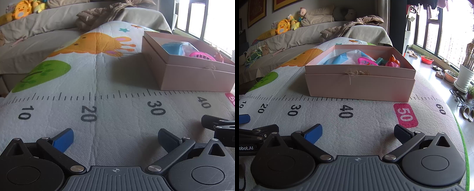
Identify the one closer to the camera: the point at 103,76 or the pink box @ 196,78. Answer: The pink box @ 196,78.
Find the distance between the printed mat @ 97,81 and the camera. Answer: 248 millimetres.
depth of the pink basket @ 201,55 Answer: 231 millimetres.
